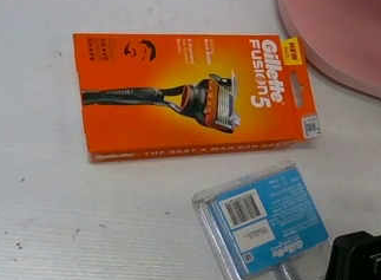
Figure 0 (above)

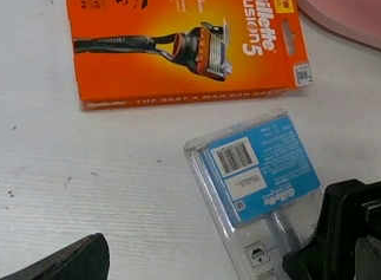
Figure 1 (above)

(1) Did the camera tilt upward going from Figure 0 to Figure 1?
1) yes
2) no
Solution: 2
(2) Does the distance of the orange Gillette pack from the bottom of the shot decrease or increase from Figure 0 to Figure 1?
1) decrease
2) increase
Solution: 2
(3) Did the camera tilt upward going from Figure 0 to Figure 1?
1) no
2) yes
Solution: 1
